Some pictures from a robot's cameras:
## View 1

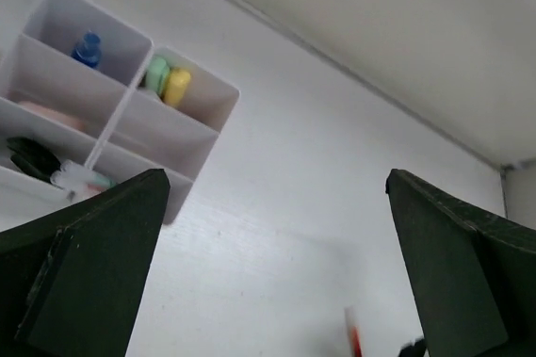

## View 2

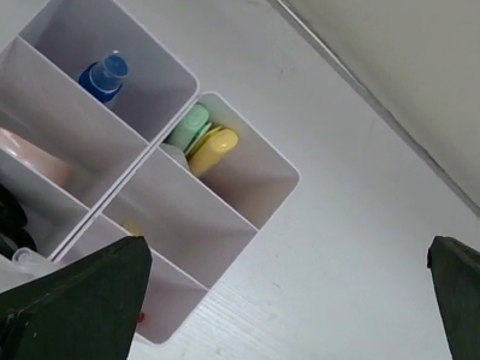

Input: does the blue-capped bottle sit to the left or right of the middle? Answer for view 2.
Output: Left
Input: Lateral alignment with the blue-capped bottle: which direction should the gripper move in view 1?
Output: Left
